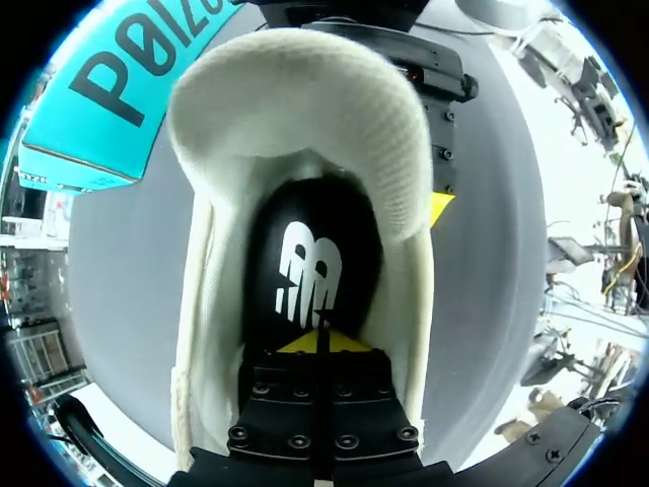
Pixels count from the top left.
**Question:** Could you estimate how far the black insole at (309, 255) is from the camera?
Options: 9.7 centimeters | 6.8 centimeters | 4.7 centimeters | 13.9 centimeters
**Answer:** 9.7 centimeters

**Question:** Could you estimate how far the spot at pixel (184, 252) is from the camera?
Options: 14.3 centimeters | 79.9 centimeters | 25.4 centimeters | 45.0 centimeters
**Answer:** 14.3 centimeters

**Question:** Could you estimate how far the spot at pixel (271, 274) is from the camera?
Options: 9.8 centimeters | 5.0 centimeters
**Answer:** 9.8 centimeters

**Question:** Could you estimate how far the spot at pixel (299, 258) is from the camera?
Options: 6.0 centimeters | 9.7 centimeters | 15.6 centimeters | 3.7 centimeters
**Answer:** 9.7 centimeters

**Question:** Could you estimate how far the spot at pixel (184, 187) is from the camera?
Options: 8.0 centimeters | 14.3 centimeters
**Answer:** 14.3 centimeters

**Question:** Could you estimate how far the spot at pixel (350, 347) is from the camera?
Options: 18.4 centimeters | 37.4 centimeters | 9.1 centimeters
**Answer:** 9.1 centimeters

